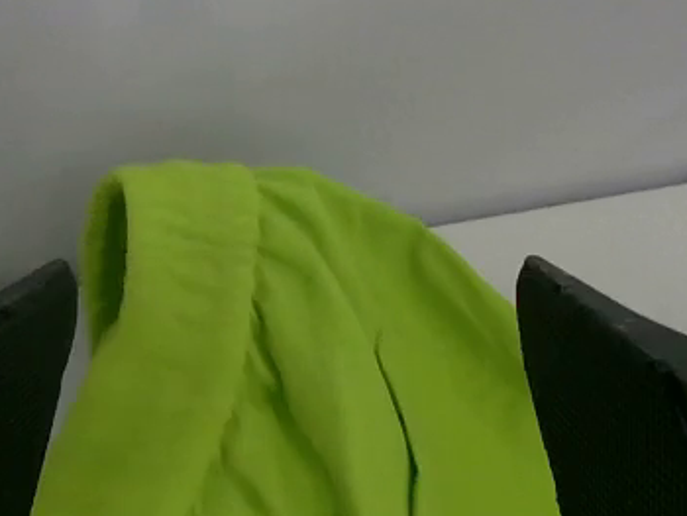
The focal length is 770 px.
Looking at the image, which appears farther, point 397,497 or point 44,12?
point 397,497

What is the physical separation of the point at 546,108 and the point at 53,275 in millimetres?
313

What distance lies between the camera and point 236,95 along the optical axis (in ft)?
0.974

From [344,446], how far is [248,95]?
0.154 meters

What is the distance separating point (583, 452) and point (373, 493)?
0.759 ft

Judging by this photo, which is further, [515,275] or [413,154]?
[515,275]

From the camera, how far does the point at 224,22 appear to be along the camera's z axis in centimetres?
25.7

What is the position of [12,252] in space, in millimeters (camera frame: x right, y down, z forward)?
(-150, -3, 341)

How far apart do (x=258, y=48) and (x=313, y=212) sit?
0.301 ft

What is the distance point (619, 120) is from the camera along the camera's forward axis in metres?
0.438

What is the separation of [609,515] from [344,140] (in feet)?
0.853

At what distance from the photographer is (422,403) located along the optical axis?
0.370 metres

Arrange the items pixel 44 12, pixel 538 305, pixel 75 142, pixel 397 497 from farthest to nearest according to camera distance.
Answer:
pixel 397 497 > pixel 75 142 > pixel 44 12 > pixel 538 305

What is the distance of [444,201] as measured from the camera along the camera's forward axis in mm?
452

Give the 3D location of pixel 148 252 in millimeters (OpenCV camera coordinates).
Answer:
(-76, -3, 298)

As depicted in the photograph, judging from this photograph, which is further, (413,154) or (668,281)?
(668,281)

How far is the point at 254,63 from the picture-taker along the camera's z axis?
0.283 meters

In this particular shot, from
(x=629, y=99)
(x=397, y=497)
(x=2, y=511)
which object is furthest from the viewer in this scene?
(x=629, y=99)

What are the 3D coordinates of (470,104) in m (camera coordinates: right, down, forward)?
(0.060, -0.074, 0.365)

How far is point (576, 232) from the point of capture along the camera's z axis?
1.616ft

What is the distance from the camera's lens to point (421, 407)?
0.369 metres

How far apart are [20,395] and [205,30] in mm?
169

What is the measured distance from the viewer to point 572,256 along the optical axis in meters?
0.482
